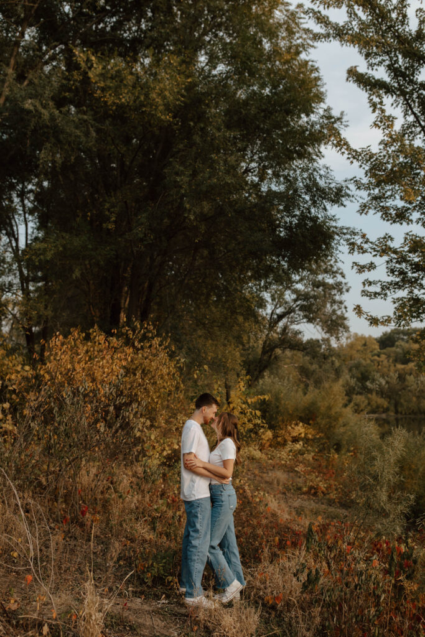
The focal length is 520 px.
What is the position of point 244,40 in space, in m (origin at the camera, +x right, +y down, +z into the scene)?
(0.81, -6.98, 12.97)

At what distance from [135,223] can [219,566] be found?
29.8 feet

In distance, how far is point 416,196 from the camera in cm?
1185

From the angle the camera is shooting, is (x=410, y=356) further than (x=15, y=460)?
Yes

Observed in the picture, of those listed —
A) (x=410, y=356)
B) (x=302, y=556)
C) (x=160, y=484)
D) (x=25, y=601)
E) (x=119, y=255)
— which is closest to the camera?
(x=25, y=601)

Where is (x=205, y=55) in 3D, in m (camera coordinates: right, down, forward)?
(-0.19, -6.76, 13.26)

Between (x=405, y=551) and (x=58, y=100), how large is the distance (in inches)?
504

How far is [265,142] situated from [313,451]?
10.1m

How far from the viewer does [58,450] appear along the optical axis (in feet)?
19.7

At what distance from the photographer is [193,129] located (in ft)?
41.5

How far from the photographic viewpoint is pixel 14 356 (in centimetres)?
777

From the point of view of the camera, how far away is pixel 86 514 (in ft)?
19.6

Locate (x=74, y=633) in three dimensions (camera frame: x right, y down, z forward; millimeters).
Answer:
(-941, 2146, 3514)

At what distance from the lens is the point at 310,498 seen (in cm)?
1196

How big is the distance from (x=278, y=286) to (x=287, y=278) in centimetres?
102

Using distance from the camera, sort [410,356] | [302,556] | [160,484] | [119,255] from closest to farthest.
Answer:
[302,556], [160,484], [410,356], [119,255]

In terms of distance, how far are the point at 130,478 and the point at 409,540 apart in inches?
149

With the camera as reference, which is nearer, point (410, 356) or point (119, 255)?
point (410, 356)

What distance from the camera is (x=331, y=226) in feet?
43.2

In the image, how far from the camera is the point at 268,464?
15195 millimetres

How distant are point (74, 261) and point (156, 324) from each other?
2.51 meters

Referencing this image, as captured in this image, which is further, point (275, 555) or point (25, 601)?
point (275, 555)

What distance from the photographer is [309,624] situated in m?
3.96
